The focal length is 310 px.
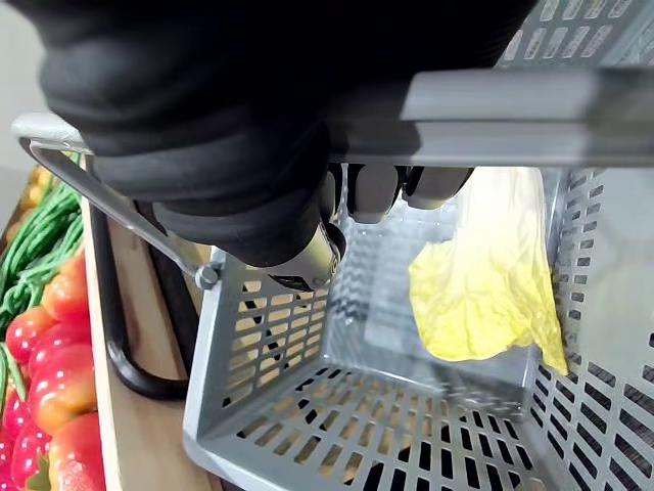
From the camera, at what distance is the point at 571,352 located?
0.774 ft

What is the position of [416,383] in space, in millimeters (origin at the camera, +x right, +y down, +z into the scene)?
(105, 135, 327)

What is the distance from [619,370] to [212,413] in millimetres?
273

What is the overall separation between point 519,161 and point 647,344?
0.604ft

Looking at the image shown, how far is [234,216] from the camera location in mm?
67

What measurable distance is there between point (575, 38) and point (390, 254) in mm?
224

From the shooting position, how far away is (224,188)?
0.189 ft

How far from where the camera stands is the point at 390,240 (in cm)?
34.8

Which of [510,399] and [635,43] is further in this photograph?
[510,399]

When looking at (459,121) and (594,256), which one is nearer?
(459,121)

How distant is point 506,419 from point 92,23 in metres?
0.360

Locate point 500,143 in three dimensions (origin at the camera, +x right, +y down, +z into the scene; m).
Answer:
(0.037, -0.023, 0.063)

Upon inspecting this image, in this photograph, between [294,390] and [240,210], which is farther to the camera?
[294,390]

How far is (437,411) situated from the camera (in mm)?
284

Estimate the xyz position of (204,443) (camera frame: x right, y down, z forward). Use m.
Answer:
(-0.082, 0.137, 0.225)

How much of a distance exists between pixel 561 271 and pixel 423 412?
17.3cm

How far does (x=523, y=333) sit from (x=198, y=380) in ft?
0.896

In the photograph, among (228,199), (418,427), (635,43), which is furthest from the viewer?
(418,427)

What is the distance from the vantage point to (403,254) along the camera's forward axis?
33.9 centimetres

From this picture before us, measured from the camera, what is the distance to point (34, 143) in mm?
116

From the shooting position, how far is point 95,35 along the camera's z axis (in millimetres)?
39

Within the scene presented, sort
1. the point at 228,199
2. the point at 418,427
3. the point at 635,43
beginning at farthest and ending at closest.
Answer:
the point at 418,427
the point at 635,43
the point at 228,199

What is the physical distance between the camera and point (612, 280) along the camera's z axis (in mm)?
204
